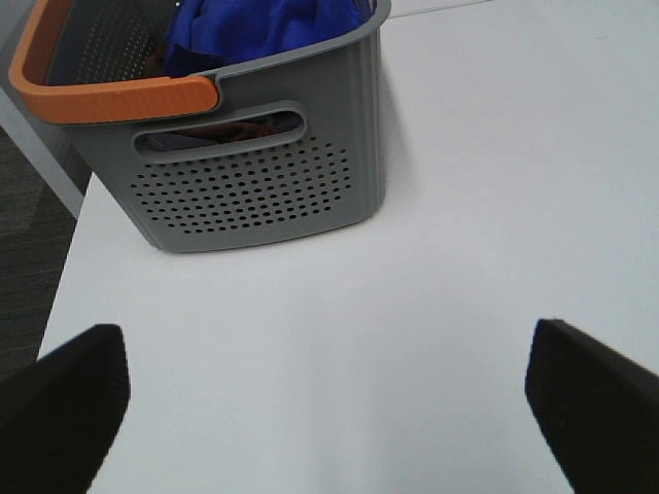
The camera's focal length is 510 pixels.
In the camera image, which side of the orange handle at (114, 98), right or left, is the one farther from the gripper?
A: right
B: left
B
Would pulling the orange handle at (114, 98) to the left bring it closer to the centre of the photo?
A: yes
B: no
B
